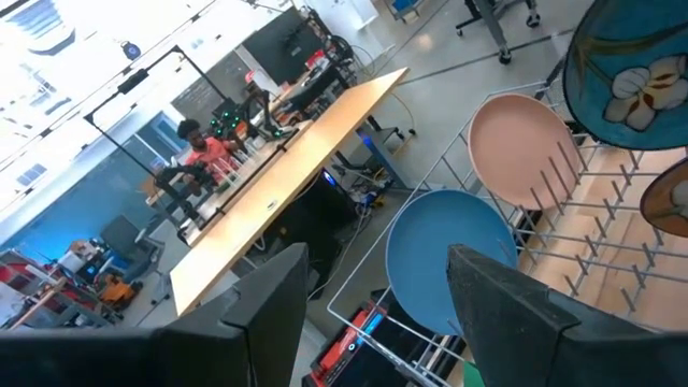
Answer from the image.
Input: What's the depth of the surface at column 663, row 277 in this frame?
Output: 1.3 ft
Input: How far is the surface at column 633, row 217 away from the surface at column 474, row 59?
Output: 11.3 ft
Input: Estimate the distance from the camera to the surface at column 264, row 172.
Output: 7.7 ft
